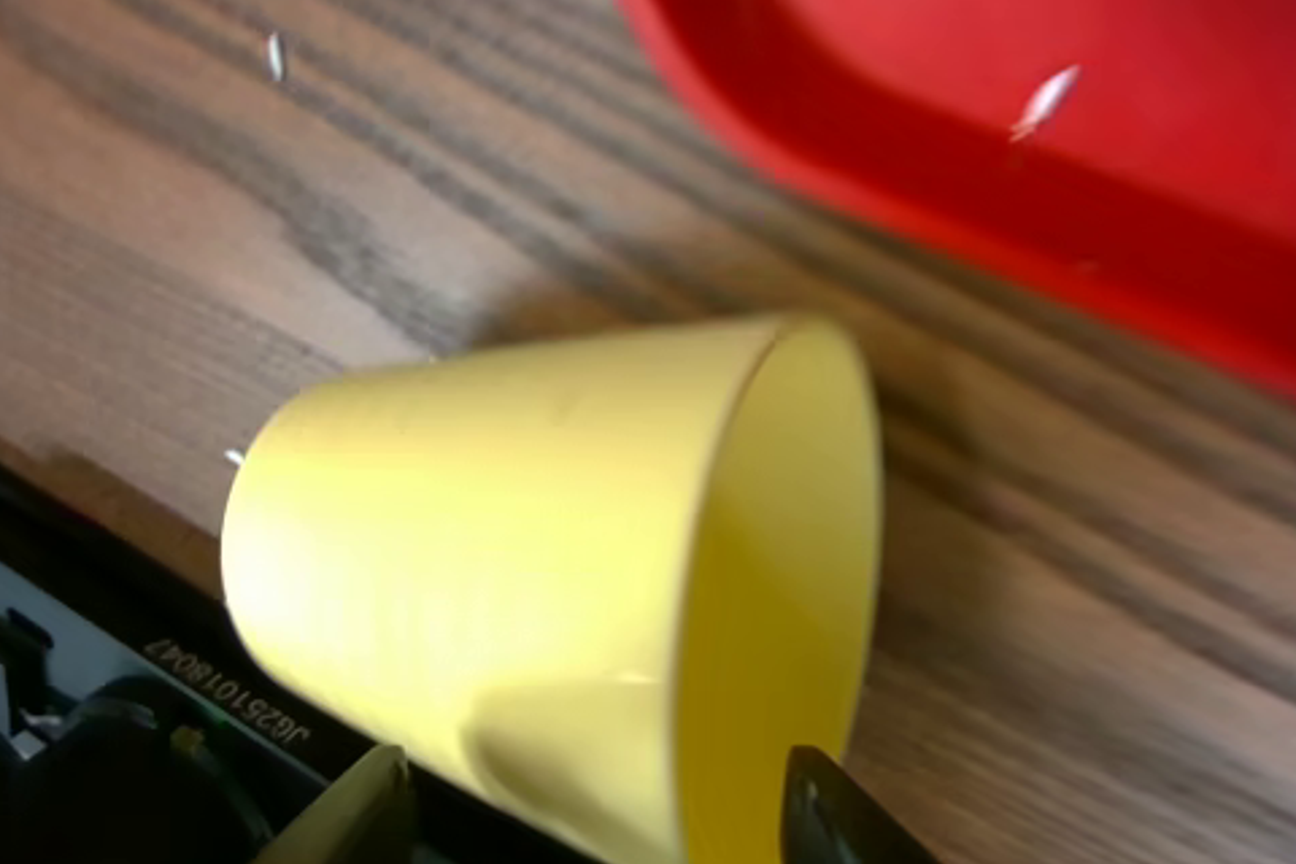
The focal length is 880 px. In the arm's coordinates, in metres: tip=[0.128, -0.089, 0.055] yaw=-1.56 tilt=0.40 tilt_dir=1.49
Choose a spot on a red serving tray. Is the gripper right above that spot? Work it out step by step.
Red serving tray: pixel (1224, 201)
Where the gripper would land: (595, 792)
Error right in the picture ≈ 0.055 m
Error up in the picture ≈ 0.058 m
Picture right, in the arm's axes = (cos(yaw), sin(yaw)) = (cos(-1.56), sin(-1.56)) = (0.011, -1.000)
Picture up, in the arm's axes = (-sin(yaw), cos(yaw)) = (1.000, 0.011)
Move = error right × picture right + error up × picture up = 0.055 × (0.011, -1.000) + 0.058 × (1.000, 0.011) = (0.059, -0.054) m
Target = tip + move = (0.128, -0.089) + (0.059, -0.054) = (0.187, -0.143) m
Length of the move = √(0.059² + (-0.054)²) = 0.080 m
Lined up (within 0.02 m)? 0.080 ≥ 0.02, so no
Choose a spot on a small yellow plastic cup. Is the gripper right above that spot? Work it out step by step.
Small yellow plastic cup: pixel (552, 530)
Where the gripper would land: (595, 792)
Error right in the picture ≈ -0.010 m
Error up in the picture ≈ 0.026 m
Picture right, in the arm's axes = (cos(yaw), sin(yaw)) = (cos(-1.56), sin(-1.56)) = (0.011, -1.000)
Picture up, in the arm's axes = (-sin(yaw), cos(yaw)) = (1.000, 0.011)
Move = error right × picture right + error up × picture up = -0.010 × (0.011, -1.000) + 0.026 × (1.000, 0.011) = (0.026, 0.010) m
Target = tip + move = (0.128, -0.089) + (0.026, 0.010) = (0.154, -0.079) m
Length of the move = √(0.026² + 0.010²) = 0.028 m
Lined up (within 0.02 m)? 0.028 ≥ 0.02, so no
